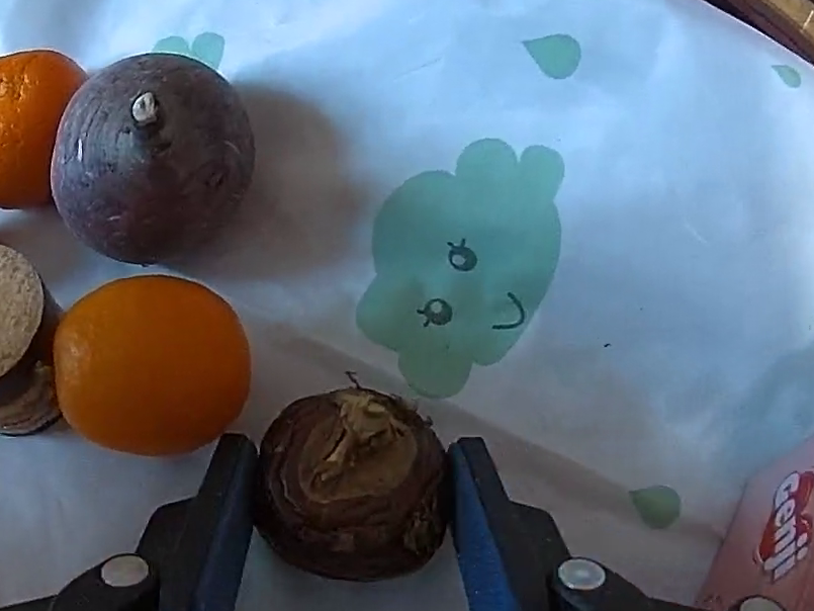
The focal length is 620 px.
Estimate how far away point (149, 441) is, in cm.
10.8
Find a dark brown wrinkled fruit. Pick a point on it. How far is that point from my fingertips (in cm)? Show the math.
Where the fingertips would meet: at (352, 467), depth ≈ 12.9 cm
Dark brown wrinkled fruit: at (348, 476), depth ≈ 10.4 cm
Forward = object depth - fingertip depth = 10.4 - 12.9 = -2.5 cm
Right of the fingertips ≈ -0.1 cm
Down from the fingertips ≈ -0.5 cm
Total distance = √(forward² + right² + down²) = √((-2.5)² + (-0.1)² + (-0.5)²) = 2.6 cm
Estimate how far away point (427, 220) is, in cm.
14.9
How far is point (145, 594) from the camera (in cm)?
7.1
